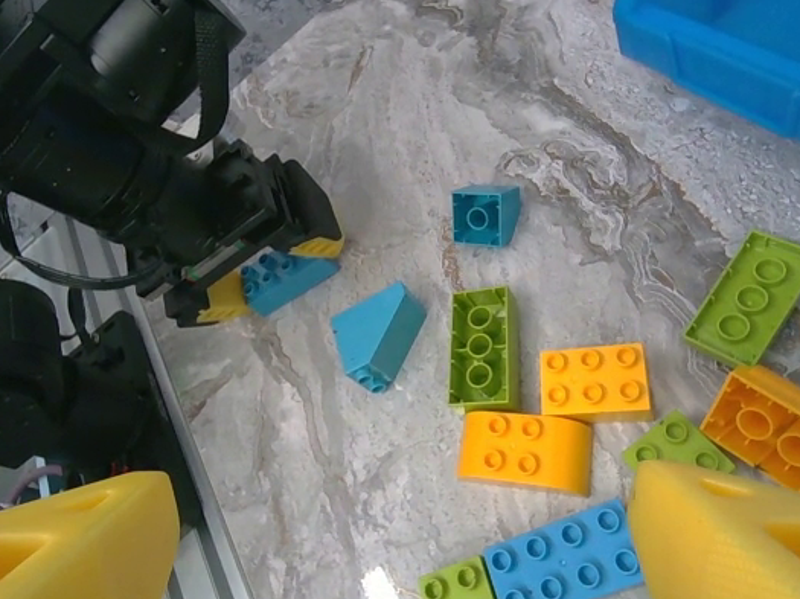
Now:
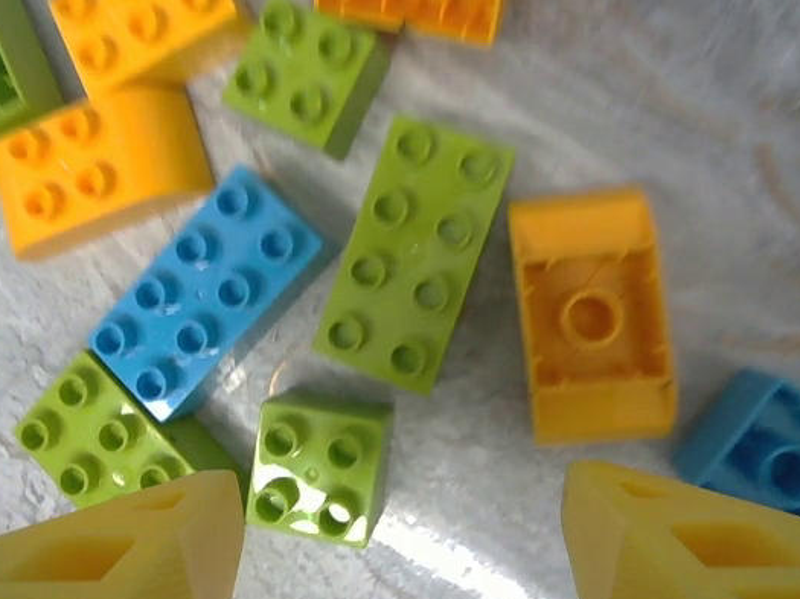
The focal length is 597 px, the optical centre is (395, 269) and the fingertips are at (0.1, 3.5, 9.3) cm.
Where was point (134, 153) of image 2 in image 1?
[555, 457]
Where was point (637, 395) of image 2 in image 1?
out of view
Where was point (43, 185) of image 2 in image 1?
[497, 450]
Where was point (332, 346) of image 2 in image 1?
out of view
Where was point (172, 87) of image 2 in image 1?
[587, 424]
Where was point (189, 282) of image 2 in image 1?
[559, 552]
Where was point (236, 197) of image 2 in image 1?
[610, 517]
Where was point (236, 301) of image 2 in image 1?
[587, 581]
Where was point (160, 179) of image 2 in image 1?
[563, 479]
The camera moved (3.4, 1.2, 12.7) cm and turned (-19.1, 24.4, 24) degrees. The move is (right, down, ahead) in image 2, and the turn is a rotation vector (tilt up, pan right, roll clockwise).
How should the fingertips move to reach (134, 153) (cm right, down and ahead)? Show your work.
In image 1: (555, 457)
Lens distortion: small
Corrected for the turn = (555, 457) rotated by (19.1, -24.4, -24) degrees = (318, 228)
Disparity in x = 318 - 134 = 184 px
Pixels from centre = 318 - 395 = -77 px
Depth = (focal length × move right - pixels from centre × move ahead) / disparity = (597 × 3.4 - (-77) × 12.7) / 184 = (2029.8 - (-977.9)) / 184 = 3007.7 / 184 = 16.3 cm
Right of the camera = (x - centre x) × depth / focal length = (134 - 395) × 16.3 / 597 = -7.1 cm
Down from the camera = (y - centre y) × depth / focal length = (153 - 269) × 16.3 / 597 = -3.2 cm
From the fingertips = (right, down, depth) - fingertips = (-7.1, -3.2, 16.3) - (0.1, 3.5, 9.3) = (-7.2, -6.7, 7.0) cm
Is that point where the fingertips would close? no
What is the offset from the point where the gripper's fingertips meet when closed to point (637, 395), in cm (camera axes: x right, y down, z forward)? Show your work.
In image 1: out of view, so can't triangulate
Estimated depth ≈ 13.4 cm
Right of the camera = (x - centre x) × depth / focal length = (637 - 395) × 13.4 / 597 = 5.4 cm
Down from the camera = (y - centre y) × depth / focal length = (395 - 269) × 13.4 / 597 = 2.8 cm
From the fingertips = (right, down, depth) - fingertips = (5.4, 2.8, 13.4) - (0.1, 3.5, 9.3) = (5.3, -0.7, 4.1) cm
Is that point where the fingertips would close? no
